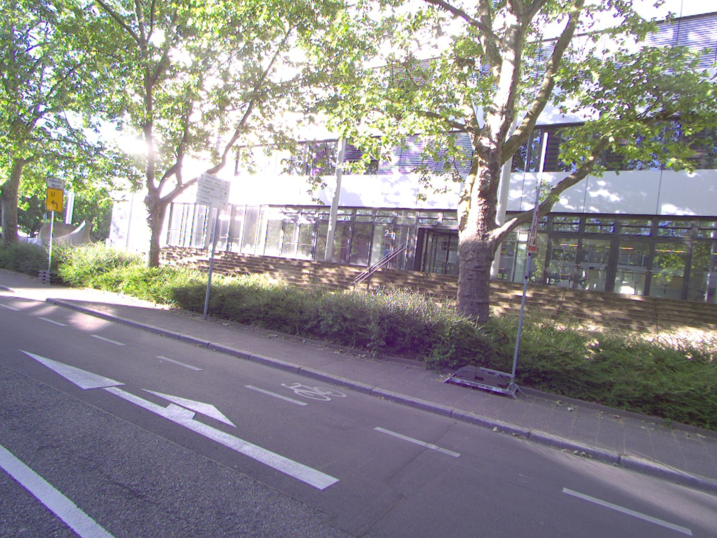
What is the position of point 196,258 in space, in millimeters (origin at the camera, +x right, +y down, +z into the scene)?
(-8604, -557, 23060)

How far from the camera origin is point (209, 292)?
11.1 metres

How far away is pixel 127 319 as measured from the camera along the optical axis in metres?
10.1

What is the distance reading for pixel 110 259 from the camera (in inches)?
587

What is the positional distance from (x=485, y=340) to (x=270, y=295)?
18.5ft

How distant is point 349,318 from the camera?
9390 mm

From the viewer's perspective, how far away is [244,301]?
11218mm

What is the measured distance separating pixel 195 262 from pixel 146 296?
10363 mm

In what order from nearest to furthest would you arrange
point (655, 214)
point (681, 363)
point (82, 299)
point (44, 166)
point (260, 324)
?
point (681, 363) < point (260, 324) < point (82, 299) < point (655, 214) < point (44, 166)

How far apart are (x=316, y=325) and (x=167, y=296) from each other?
17.1 feet

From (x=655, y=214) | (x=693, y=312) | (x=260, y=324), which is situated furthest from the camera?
(x=655, y=214)

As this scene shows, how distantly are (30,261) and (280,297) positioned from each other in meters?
11.6

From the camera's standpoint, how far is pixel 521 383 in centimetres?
765

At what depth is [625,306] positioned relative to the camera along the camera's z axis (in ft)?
45.9

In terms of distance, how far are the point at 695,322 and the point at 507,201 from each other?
680 cm

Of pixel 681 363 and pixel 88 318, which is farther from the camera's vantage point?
pixel 88 318

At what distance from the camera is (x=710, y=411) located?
6476 millimetres

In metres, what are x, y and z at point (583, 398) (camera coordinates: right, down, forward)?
(3.60, 2.00, 7.23)

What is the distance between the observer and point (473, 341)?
8.13 meters

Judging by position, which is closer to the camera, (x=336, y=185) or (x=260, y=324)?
(x=260, y=324)

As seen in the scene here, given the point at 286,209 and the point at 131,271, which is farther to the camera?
the point at 286,209

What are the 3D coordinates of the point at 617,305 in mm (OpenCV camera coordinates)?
(8011, 1095, 14092)

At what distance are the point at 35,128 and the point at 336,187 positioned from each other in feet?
42.0
